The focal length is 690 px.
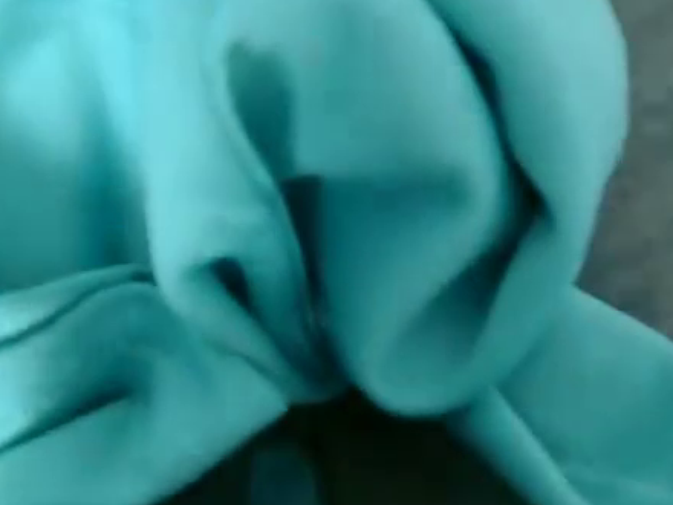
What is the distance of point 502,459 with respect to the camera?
0.096 m

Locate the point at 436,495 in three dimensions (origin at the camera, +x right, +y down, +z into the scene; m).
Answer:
(0.013, 0.031, 0.089)

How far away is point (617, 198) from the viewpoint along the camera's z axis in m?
0.122

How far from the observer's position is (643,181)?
121 millimetres

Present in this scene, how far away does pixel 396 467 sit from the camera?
94 millimetres

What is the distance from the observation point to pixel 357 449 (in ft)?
0.322

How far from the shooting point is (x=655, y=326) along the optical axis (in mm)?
129

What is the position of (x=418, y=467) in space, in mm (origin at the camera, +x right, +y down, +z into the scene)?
(11, 29, 94)

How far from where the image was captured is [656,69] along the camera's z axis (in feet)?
0.377

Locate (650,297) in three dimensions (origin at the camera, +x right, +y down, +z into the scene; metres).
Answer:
(0.057, 0.008, 0.127)

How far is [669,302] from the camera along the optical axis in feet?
0.417

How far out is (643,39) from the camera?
0.113 meters
